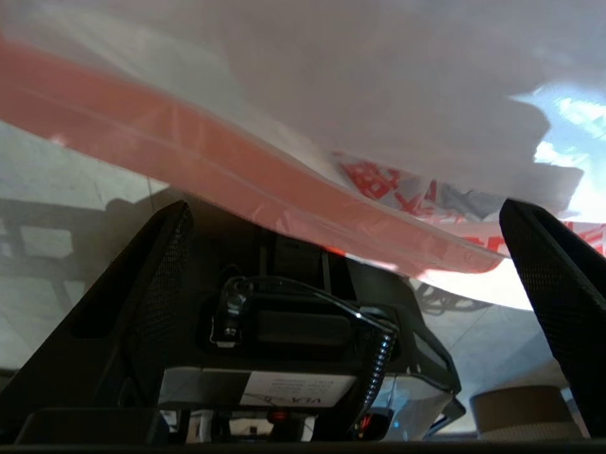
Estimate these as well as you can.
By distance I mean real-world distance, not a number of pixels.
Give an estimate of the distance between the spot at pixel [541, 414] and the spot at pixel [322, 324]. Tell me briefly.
roughly 103.4 cm

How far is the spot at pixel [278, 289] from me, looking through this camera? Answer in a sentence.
I'd say 38.3 cm.

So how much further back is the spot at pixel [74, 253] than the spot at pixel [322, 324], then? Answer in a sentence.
The spot at pixel [74, 253] is farther by 23.6 cm.

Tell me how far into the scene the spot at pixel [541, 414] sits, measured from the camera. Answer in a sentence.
I'd estimate 108.3 cm.

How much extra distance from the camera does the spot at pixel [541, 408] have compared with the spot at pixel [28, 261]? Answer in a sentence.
The spot at pixel [541, 408] is farther by 46.6 cm.

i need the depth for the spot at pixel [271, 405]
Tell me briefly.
Around 41.4 cm.

